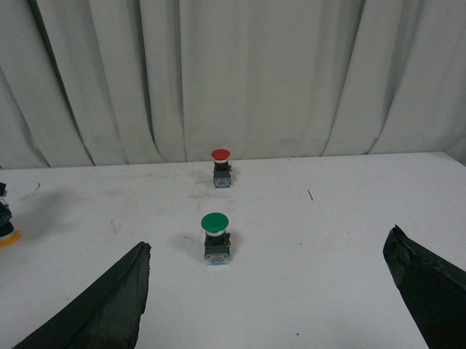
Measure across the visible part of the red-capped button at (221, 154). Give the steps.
True size ≈ 3.7 cm
Endpoints: (211, 154), (229, 154)
Apparent size = 229 − 211 = 18 px
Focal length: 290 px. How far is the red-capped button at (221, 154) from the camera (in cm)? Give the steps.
Distance from the camera = focal length × true size / apparent size = 290 × 3.7 / 18 = 59.6 cm
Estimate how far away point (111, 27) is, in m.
0.517
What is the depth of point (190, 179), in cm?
64.4
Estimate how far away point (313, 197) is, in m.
0.573
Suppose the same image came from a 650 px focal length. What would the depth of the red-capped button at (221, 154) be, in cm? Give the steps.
Distance from the camera = focal length × true size / apparent size = 650 × 3.7 / 18 = 133.6 cm
